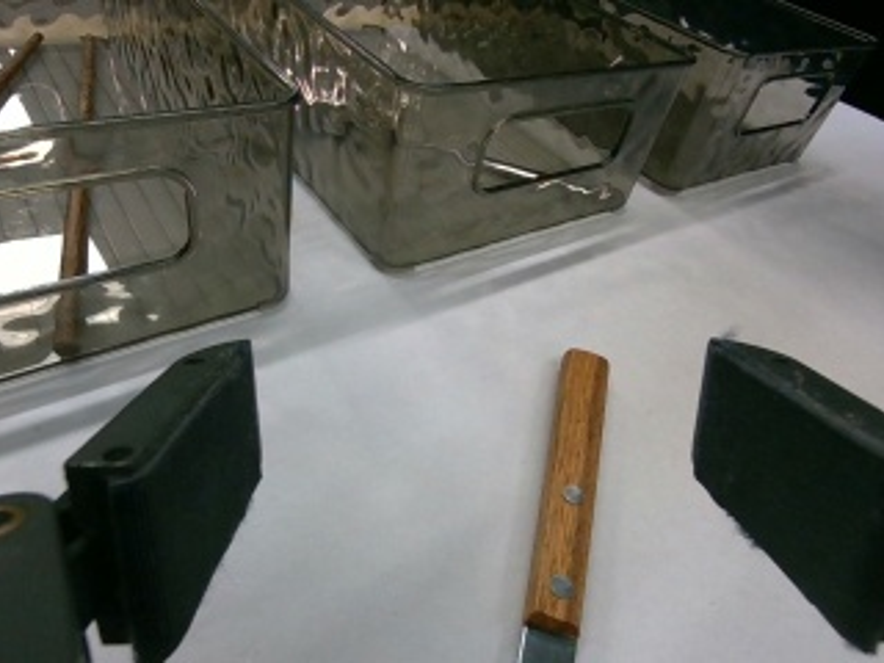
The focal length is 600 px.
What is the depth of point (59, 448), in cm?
16.2
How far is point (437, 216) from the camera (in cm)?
23.0
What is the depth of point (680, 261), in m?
0.28
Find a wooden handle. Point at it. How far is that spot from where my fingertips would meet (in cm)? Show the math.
Where the fingertips would meet: at (481, 371), depth: about 11.4 cm
Wooden handle: at (553, 598), depth: about 14.5 cm
Forward = object depth - fingertip depth = 14.5 - 11.4 = 3.1 cm
Right of the fingertips: about 2.0 cm
Down from the fingertips: about 5.7 cm
Total distance = sqrt(forward^2 + right^2 + down^2) = sqrt(3.1^2 + 2.0^2 + 5.7^2) = 6.8 cm
